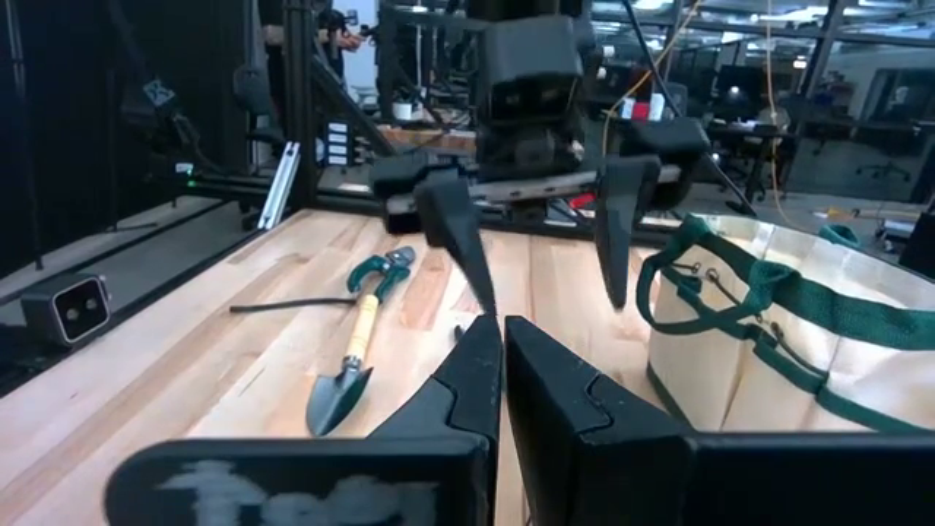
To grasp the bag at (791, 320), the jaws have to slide right.
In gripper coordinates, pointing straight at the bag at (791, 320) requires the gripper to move down.
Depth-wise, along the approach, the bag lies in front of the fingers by 13 cm.
